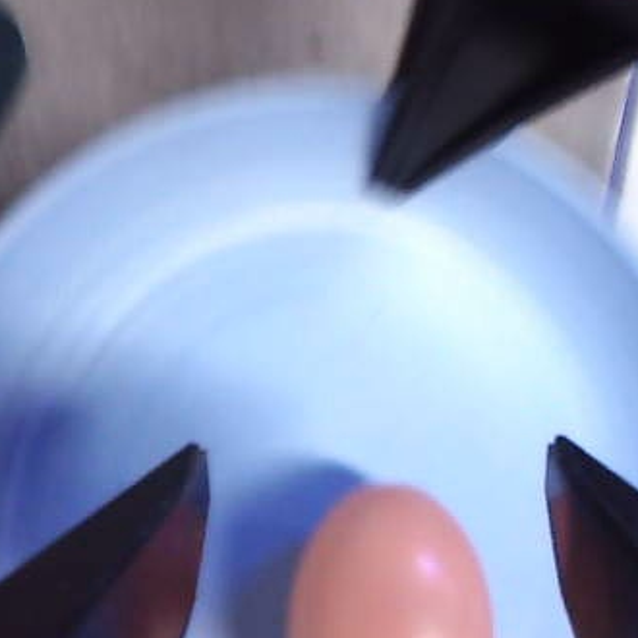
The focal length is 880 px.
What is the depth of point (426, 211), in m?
0.232
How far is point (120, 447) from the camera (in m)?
0.204
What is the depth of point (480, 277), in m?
0.236
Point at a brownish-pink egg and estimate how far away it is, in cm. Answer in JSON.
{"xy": [389, 609], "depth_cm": 16.2}
